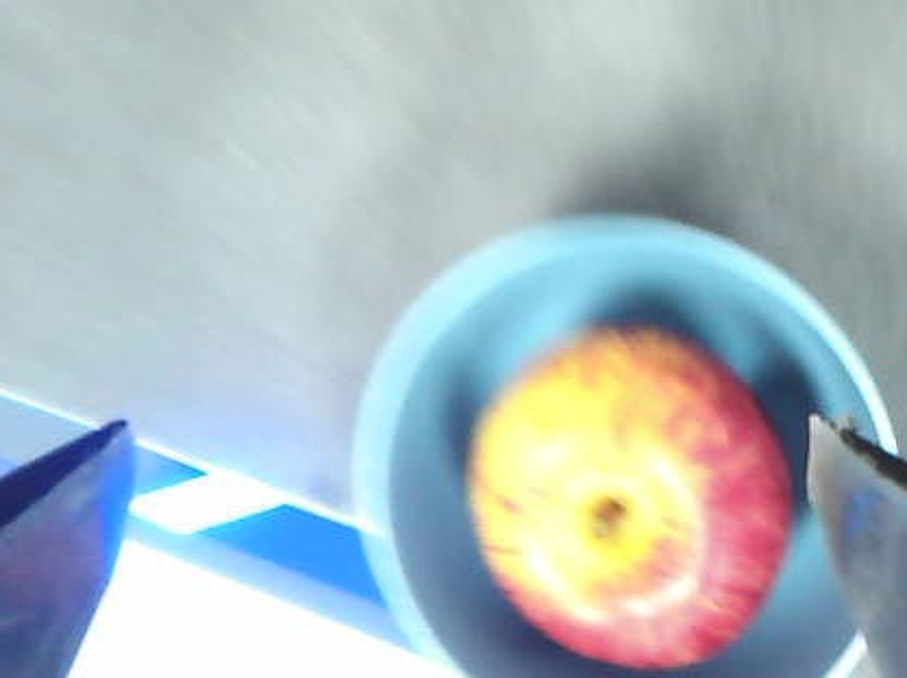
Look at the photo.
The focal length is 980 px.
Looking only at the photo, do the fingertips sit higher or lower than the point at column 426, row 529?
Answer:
Higher
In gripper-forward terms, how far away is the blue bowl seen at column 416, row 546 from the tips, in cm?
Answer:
8.3 cm
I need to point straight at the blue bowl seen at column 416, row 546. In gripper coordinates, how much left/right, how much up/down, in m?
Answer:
Left: 0.017 m and down: 0.081 m
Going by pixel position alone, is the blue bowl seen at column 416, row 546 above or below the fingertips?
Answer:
Below
